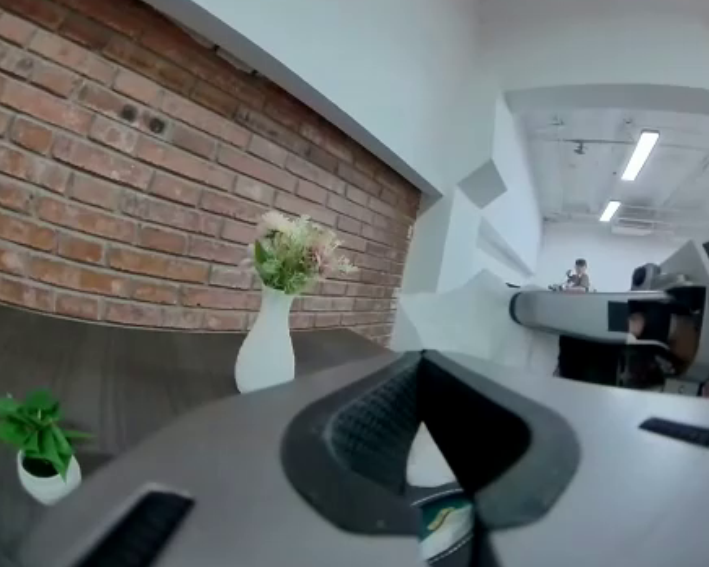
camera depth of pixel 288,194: 27.9 inches.
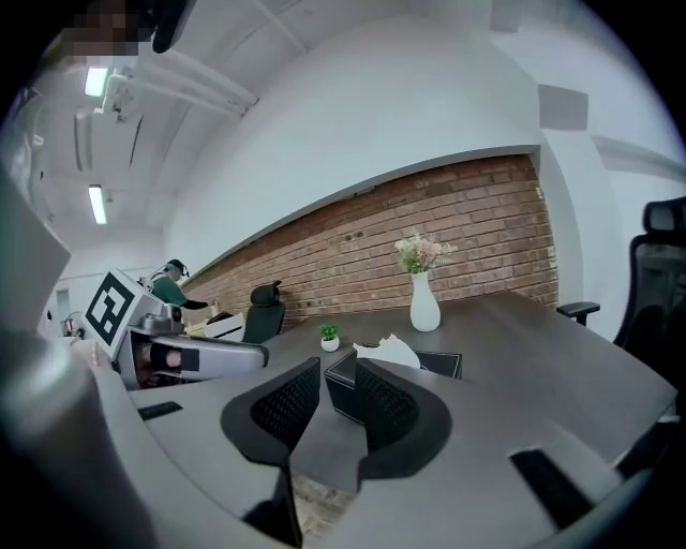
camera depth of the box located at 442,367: 8.0 inches.
